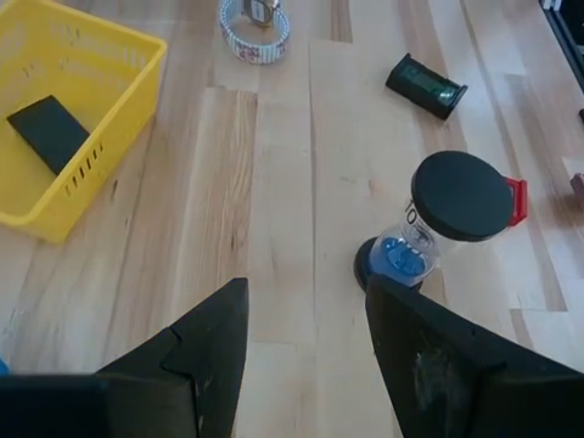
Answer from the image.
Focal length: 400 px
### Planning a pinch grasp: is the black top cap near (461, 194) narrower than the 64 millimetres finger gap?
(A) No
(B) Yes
B

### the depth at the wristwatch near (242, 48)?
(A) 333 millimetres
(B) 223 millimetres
A

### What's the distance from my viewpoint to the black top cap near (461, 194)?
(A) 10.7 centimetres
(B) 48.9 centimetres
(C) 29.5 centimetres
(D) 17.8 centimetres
D

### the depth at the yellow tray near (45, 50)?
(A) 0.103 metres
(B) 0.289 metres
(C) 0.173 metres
B

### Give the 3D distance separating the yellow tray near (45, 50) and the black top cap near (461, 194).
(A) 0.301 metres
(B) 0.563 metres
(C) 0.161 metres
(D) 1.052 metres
A

